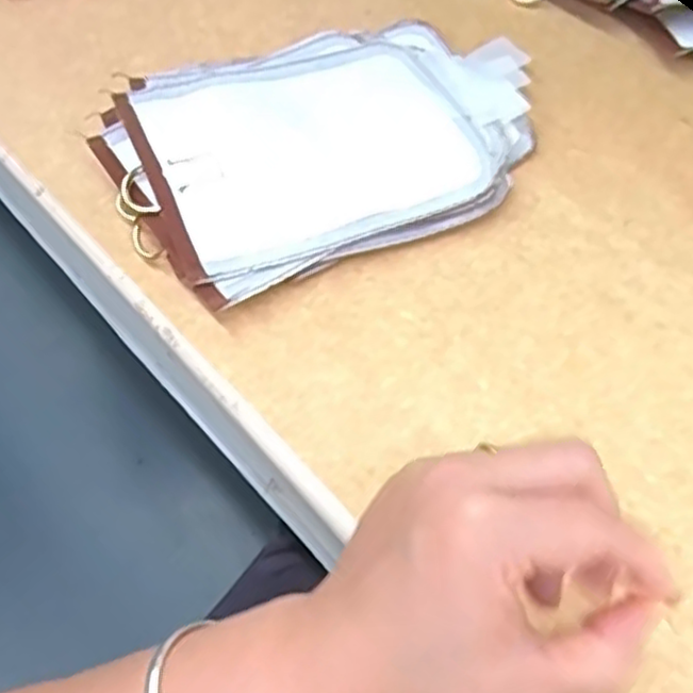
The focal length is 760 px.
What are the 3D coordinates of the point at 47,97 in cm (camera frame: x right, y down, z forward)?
(-18.5, -15.4, 46.8)

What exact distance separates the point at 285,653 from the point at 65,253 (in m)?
0.37

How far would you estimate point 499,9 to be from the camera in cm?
50.3

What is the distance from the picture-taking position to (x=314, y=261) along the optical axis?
39.8 centimetres

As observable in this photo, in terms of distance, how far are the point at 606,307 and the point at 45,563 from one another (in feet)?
4.13

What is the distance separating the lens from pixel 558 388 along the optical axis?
0.37 metres

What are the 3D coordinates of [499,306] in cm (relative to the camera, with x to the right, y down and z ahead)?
(8.0, -2.1, 39.5)

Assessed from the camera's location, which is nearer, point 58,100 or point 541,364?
point 541,364

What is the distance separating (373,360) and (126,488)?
3.800 ft

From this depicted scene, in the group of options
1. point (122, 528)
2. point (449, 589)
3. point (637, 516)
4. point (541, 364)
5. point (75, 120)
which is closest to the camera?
point (449, 589)

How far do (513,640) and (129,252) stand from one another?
0.29 m

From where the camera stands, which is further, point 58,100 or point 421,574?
point 58,100

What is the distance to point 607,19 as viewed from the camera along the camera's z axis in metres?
0.48

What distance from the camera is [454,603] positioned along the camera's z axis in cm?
21.0

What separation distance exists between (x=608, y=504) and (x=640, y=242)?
0.736 feet

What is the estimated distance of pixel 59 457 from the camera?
1.42 m

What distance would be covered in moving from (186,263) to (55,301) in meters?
1.12

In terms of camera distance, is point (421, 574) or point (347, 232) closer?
point (421, 574)

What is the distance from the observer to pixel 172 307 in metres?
0.40

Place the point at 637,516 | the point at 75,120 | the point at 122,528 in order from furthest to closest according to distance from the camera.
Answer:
the point at 122,528 > the point at 75,120 > the point at 637,516

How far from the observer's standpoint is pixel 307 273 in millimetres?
402

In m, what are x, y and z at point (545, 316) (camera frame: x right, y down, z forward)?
(0.103, -0.015, 0.391)

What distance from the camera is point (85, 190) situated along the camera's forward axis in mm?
431
